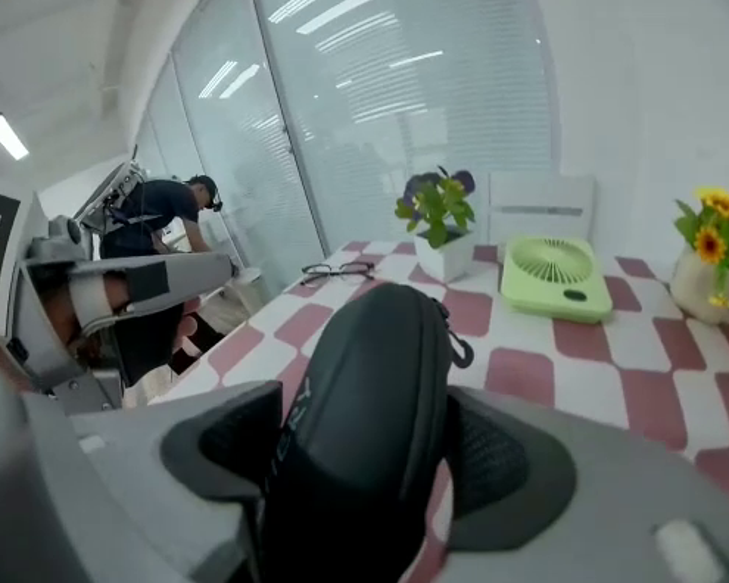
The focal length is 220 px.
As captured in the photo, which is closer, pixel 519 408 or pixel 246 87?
pixel 519 408

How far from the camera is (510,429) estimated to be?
6.1 centimetres

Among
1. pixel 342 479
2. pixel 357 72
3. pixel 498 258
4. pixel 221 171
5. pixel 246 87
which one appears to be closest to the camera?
pixel 342 479

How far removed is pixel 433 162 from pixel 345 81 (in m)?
0.474

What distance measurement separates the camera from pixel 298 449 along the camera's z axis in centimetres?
7.1

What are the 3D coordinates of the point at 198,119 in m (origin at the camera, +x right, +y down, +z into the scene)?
(-1.217, -1.232, 1.115)

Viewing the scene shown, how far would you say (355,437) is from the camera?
0.070 m

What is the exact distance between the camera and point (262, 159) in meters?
1.061

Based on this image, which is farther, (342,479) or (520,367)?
(520,367)

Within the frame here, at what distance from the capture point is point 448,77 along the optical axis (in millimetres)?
503

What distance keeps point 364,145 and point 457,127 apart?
1.189 feet

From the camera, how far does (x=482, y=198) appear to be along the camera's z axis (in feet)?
2.096

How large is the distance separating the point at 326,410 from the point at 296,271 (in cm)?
151.0

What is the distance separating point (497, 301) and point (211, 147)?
6.225 ft

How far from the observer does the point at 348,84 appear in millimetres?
649

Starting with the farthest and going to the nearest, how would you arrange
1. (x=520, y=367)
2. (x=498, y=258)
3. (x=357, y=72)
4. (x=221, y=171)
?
(x=221, y=171)
(x=357, y=72)
(x=498, y=258)
(x=520, y=367)

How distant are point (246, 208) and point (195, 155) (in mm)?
765

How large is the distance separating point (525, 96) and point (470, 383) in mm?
807

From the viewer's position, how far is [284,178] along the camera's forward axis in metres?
1.065

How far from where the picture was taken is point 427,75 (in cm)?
52.5

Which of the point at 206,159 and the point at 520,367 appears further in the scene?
the point at 206,159

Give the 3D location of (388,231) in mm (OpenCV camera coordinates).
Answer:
(106, -267, 970)

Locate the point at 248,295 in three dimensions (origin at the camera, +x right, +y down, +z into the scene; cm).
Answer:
(-84.3, 3.4, 150.3)
